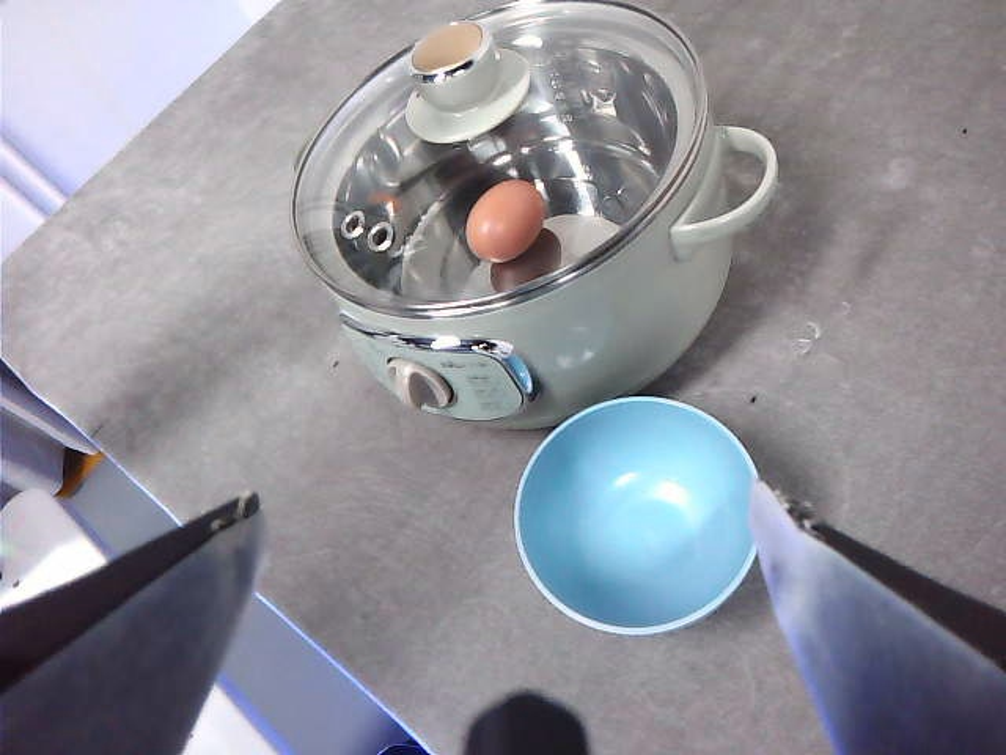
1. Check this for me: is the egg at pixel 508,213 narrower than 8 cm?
yes
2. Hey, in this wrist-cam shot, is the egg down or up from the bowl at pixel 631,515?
up
